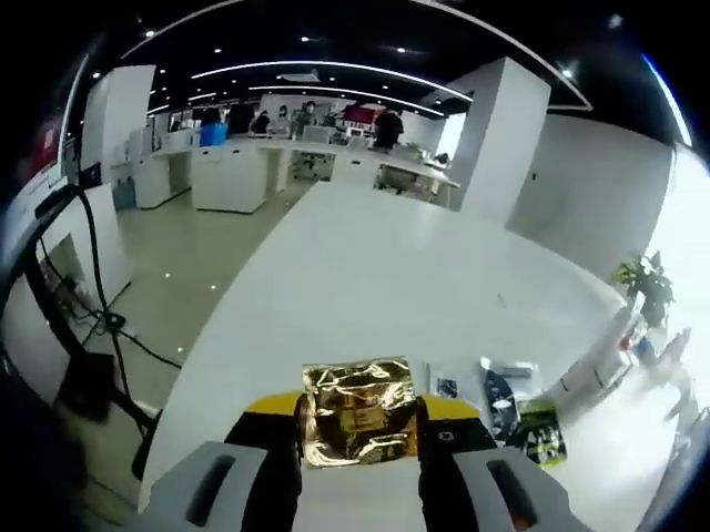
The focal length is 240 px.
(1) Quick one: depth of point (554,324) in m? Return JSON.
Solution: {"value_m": 0.37}
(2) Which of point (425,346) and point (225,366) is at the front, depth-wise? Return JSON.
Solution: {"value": "point (225,366)"}
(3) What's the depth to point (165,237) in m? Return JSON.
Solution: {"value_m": 1.61}
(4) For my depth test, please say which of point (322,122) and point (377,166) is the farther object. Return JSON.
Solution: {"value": "point (322,122)"}
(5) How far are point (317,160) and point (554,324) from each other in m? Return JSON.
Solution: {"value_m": 4.35}
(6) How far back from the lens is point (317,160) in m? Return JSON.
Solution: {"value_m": 3.75}
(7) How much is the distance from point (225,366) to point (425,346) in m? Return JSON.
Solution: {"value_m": 0.22}
